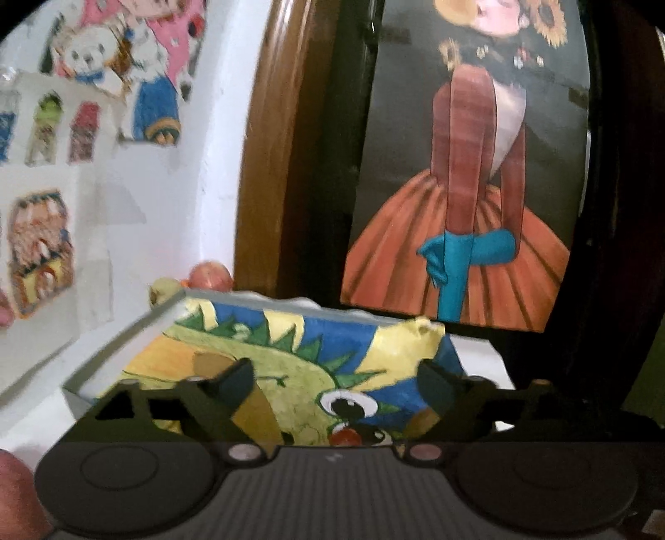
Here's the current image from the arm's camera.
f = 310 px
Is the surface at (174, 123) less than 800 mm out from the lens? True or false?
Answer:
True.
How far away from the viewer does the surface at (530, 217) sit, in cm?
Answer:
62.1 cm.
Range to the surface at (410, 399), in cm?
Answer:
28.7 cm from the camera.
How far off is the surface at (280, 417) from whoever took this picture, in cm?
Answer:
About 24.3 cm.
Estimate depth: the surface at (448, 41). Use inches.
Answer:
Estimated at 19.8 in.
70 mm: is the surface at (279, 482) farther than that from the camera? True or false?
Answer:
False.
